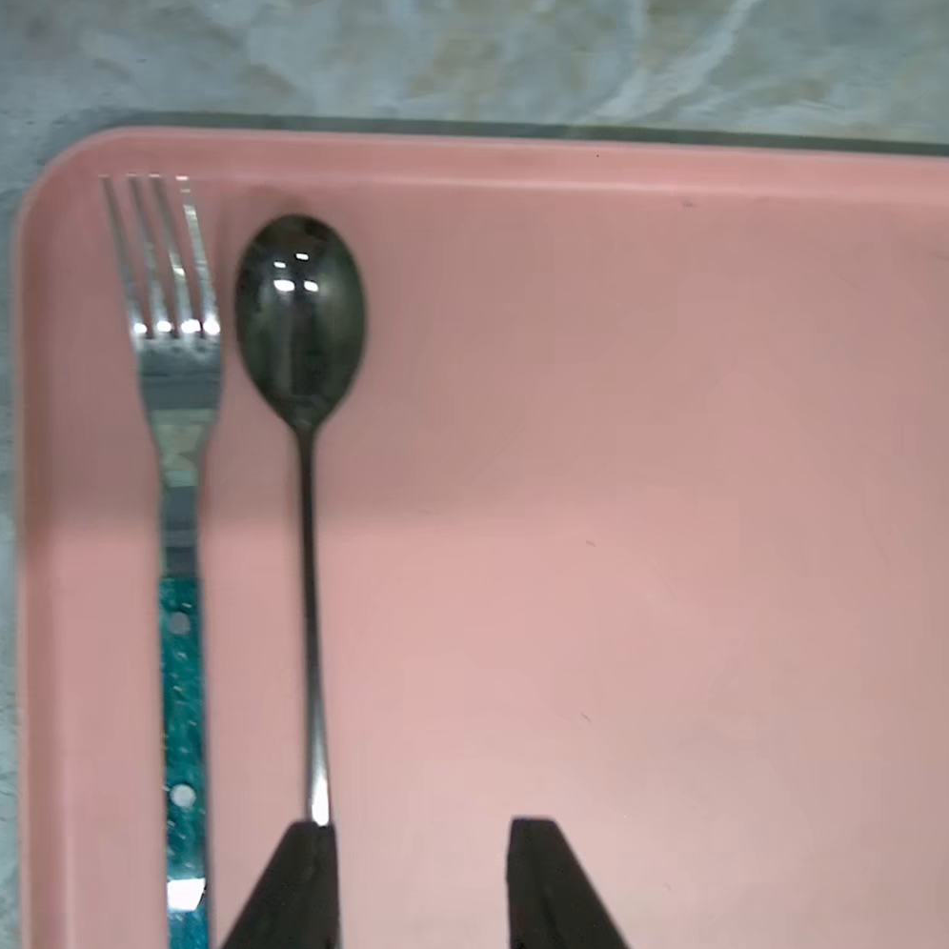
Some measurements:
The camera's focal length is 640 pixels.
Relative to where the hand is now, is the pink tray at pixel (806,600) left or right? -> Confirmed: right.
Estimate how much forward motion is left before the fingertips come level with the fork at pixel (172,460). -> It's 10.7 cm.
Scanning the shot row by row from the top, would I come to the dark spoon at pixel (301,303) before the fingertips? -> Yes.
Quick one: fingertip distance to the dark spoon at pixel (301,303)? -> Distance is 13.2 cm.
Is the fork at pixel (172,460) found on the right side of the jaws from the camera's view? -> no
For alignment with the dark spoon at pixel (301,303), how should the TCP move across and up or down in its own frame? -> You'd move 3.4 cm to the left and 4.9 cm up.
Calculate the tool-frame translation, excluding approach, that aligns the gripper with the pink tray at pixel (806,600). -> Aligning the claw with the pink tray at pixel (806,600) in the end effector's frame takes 12.6 cm to the right and 4.0 cm down.
